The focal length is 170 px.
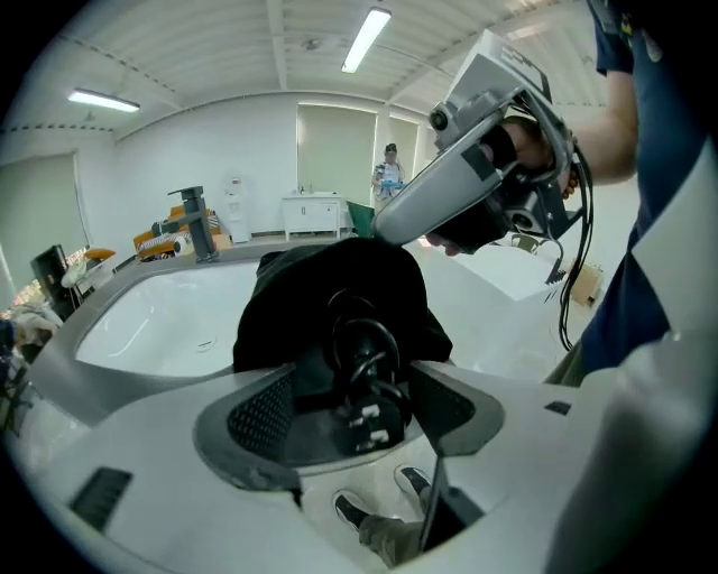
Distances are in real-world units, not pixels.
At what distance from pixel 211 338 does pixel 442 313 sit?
1.262 m

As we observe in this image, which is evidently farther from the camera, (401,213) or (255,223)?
(255,223)

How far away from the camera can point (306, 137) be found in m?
2.528

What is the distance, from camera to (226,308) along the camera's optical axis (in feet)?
1.036

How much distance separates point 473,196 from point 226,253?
0.515m

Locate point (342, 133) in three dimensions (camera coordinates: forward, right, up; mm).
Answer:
(2677, -249, 2918)

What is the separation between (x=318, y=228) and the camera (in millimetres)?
2956

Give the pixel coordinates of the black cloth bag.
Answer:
(327,286)

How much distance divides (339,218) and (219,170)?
8.068 feet

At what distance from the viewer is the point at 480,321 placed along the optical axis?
0.827 meters

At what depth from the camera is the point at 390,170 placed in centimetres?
233.5

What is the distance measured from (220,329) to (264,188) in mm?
3354

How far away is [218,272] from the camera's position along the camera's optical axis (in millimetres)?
322

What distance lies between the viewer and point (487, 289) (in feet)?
2.515

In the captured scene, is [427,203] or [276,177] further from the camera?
[276,177]

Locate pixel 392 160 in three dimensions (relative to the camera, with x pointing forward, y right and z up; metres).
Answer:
(2.282, 0.571, 1.909)

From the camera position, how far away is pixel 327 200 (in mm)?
2753

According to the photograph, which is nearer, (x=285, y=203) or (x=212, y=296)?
(x=212, y=296)
